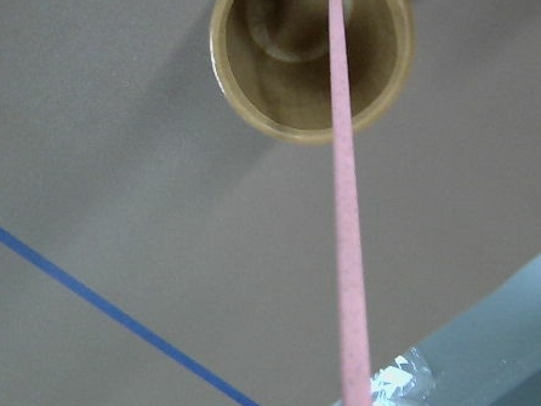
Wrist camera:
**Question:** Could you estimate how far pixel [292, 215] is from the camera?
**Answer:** 0.394 m

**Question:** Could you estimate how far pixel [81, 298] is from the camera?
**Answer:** 0.428 m

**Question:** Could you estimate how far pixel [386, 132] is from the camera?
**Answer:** 0.365 m

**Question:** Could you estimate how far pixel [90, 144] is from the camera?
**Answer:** 0.371 m

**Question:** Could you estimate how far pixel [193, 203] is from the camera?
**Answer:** 0.391 m

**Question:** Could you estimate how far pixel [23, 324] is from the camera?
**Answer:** 0.439 m

